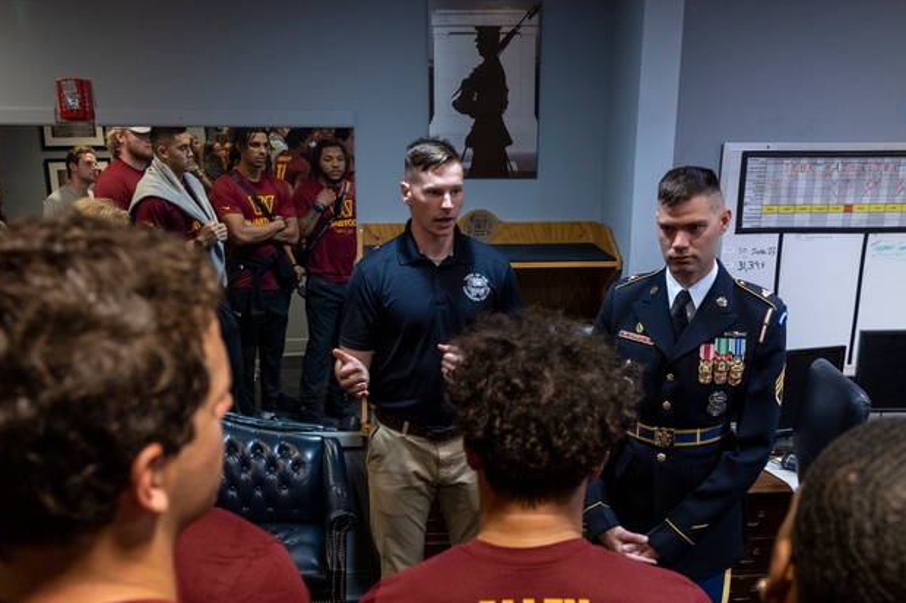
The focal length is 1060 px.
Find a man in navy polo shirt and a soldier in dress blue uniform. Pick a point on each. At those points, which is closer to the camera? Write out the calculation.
Man in navy polo shirt: at (418, 355), depth ≈ 314.9 cm
Soldier in dress blue uniform: at (690, 393), depth ≈ 274.3 cm
Comparison: 274.3 < 314.9
Answer: soldier in dress blue uniform
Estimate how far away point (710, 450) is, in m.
2.783
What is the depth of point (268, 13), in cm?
422.5
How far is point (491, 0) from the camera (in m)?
4.243
